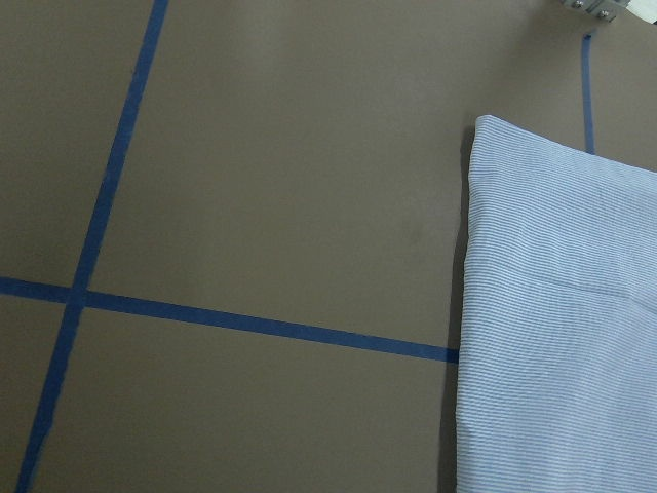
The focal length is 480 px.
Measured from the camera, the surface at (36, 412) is 26.7 cm away.
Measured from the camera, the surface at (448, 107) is 41.2 cm away.
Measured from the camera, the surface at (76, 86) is 32.3 cm away.
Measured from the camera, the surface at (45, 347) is 27.7 cm away.
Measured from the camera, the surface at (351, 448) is 31.2 cm away.
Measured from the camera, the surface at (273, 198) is 34.2 cm away.
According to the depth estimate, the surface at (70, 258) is 29.4 cm from the camera.
